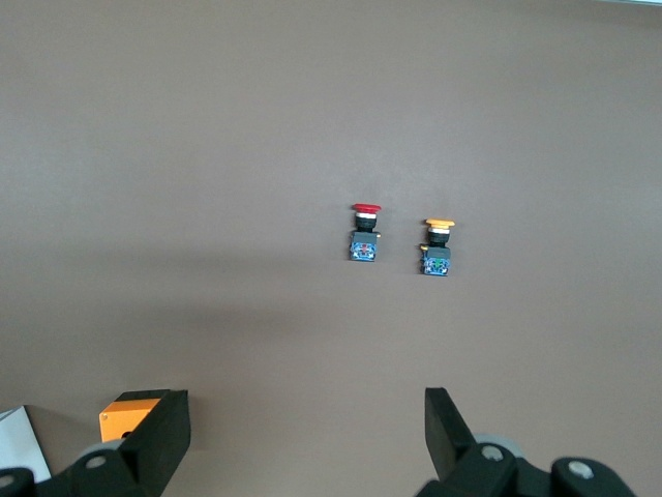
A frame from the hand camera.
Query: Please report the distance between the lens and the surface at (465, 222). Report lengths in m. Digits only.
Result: 0.570
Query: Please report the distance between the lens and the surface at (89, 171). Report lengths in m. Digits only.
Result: 0.547
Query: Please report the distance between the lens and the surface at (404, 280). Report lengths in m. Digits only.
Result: 0.575
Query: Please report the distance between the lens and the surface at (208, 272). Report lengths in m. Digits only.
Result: 0.565
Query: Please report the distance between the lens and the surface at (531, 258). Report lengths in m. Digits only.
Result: 0.578
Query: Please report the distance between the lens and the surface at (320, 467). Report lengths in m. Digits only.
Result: 0.599
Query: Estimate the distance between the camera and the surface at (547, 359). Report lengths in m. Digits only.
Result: 0.593
